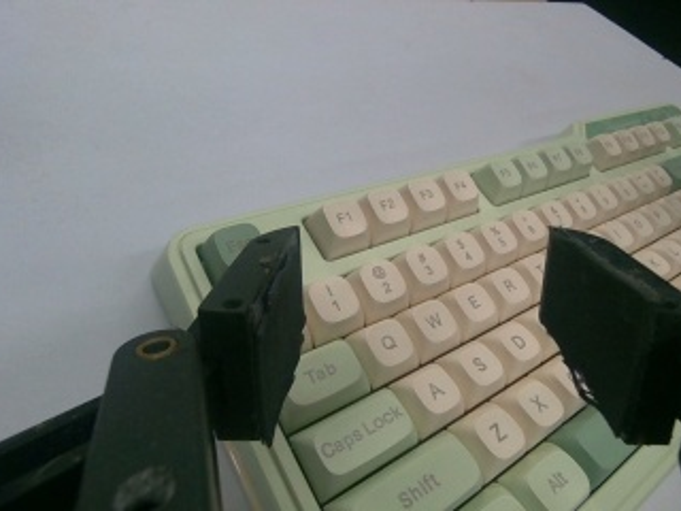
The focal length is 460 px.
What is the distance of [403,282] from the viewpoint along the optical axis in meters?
0.151

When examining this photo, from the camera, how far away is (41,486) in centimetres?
6.4

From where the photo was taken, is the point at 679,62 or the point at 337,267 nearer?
the point at 337,267

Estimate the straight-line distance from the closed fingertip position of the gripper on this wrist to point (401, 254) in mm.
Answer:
49

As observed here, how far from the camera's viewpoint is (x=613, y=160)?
23.7cm

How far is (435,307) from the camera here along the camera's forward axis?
151mm

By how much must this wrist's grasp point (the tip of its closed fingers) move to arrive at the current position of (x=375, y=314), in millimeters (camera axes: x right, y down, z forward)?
(-7, 16, 35)

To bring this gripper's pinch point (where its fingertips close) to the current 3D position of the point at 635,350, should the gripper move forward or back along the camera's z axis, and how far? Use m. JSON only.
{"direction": "back", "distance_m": 0.051}

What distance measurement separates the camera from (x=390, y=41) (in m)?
0.347

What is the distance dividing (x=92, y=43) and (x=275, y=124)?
11.0 cm

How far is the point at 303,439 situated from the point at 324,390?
0.013 metres

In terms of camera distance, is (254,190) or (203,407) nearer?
(203,407)

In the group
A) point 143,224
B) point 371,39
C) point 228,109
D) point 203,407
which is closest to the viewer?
point 203,407

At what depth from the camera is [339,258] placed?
0.160 m

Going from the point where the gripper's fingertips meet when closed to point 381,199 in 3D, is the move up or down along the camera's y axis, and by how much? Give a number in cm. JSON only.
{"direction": "up", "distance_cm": 2.3}

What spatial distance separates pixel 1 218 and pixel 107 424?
0.502 feet

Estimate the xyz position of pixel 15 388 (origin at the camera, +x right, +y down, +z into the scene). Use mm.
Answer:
(-94, 39, 141)

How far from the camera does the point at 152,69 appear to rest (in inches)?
10.15

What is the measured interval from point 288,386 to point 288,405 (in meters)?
0.029

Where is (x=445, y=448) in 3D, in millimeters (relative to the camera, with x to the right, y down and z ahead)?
(29, 52, 123)

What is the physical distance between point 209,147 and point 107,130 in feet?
0.146

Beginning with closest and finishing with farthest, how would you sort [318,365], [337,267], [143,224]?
[318,365]
[337,267]
[143,224]

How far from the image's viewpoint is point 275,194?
0.215 meters

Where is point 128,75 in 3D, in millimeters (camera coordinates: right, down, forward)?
(-110, -94, 249)

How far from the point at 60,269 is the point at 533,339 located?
0.165 m

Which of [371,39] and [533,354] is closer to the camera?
[533,354]

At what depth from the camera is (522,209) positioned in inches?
7.85
